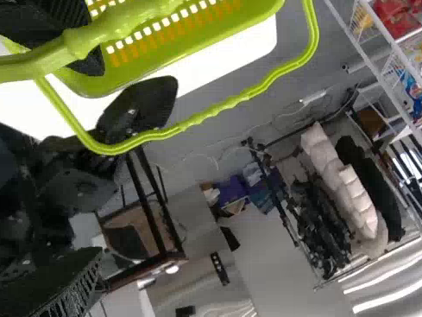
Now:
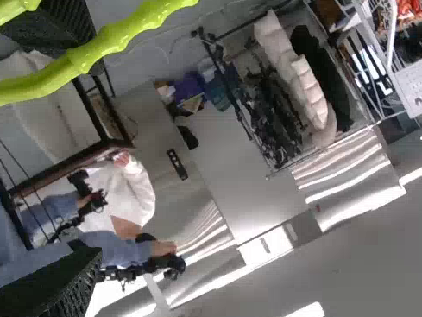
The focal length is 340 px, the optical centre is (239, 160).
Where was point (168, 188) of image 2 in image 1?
[208, 290]
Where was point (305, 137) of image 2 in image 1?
[354, 246]
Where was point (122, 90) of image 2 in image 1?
[172, 192]
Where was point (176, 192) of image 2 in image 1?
[216, 298]
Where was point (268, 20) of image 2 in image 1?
[315, 131]
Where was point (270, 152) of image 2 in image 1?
[318, 261]
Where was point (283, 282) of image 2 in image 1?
out of view
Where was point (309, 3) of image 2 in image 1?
[351, 115]
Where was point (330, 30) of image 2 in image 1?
[374, 139]
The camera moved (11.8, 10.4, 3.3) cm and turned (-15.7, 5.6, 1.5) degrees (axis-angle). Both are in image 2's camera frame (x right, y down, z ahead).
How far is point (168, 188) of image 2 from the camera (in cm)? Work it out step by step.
In image 1: (208, 290)
Lens distortion: small
Without the rotation = (208, 290) rotated by (15.7, -5.6, -1.5) degrees = (179, 193)
Shift in x = 179 - 168 = 11 px
Pixels from centre = 179 - 239 = -60 px
Depth = (focal length × move right - pixels from centre × move ahead) / shift = (340 × 11.8 - (-60) × 3.3) / 11 = (4012 - (-198)) / 11 = 4210 / 11 = 382.7 cm
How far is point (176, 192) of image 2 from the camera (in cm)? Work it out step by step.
In image 1: (216, 298)
Lens distortion: small
Without the rotation = (216, 298) rotated by (15.7, -5.6, -1.5) degrees = (187, 200)
Shift in x = 187 - 176 = 11 px
Pixels from centre = 187 - 239 = -52 px
Depth = (focal length × move right - pixels from centre × move ahead) / shift = (340 × 11.8 - (-52) × 3.3) / 11 = (4012 - (-171.6)) / 11 = 4183.6 / 11 = 380.3 cm
